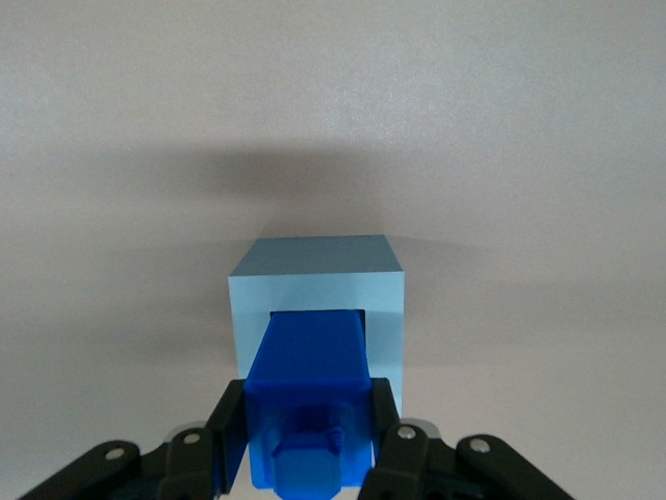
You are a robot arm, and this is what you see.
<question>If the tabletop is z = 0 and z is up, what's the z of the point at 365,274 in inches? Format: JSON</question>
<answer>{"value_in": 3.1}</answer>
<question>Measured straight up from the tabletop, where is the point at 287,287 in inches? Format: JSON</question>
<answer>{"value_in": 3.1}</answer>
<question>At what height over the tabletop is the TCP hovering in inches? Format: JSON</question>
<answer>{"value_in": 5.4}</answer>
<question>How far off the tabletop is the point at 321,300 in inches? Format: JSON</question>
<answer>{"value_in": 3.1}</answer>
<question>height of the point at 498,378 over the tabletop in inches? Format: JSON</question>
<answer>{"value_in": 0.0}</answer>
